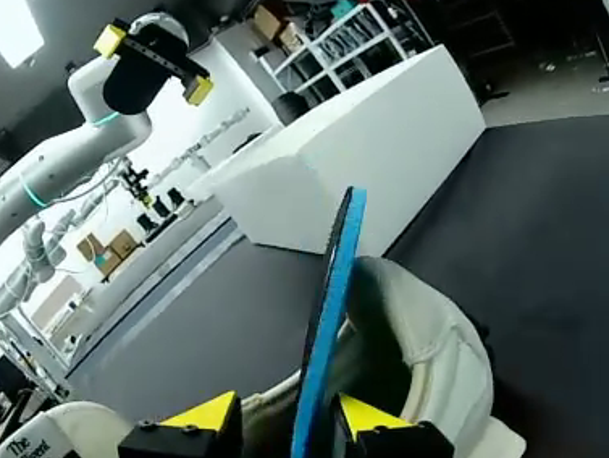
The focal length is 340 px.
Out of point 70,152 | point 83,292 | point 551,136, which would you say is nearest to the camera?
point 551,136

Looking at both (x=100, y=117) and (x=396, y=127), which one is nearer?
(x=396, y=127)

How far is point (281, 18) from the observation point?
3956 millimetres

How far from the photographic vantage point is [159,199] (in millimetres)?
3612

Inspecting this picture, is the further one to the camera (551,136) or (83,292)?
(83,292)

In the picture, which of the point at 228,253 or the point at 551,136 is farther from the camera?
the point at 228,253

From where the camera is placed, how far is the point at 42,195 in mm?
439

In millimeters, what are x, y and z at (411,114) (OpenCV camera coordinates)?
(122, -134, 363)

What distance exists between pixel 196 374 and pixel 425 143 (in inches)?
15.54

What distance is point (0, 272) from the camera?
3124 mm

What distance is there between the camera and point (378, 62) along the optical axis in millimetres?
3810

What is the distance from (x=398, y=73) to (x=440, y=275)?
0.768 ft

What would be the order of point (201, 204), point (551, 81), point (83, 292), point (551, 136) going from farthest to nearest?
point (83, 292) > point (551, 81) > point (201, 204) > point (551, 136)

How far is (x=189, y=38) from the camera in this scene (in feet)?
14.261

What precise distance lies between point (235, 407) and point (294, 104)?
4.597 meters

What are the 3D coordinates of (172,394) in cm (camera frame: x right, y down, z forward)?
(-16.8, 20.6, 37.0)

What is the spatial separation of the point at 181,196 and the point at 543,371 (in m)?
3.917

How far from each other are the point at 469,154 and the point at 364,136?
186 millimetres

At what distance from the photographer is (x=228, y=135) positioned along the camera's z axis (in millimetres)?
4618

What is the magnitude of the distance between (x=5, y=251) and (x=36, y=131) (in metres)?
1.683

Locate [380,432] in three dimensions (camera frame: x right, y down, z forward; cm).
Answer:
(2.2, 5.5, 7.9)

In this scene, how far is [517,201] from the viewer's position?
0.921ft

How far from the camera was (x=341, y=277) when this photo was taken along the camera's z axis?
106 millimetres
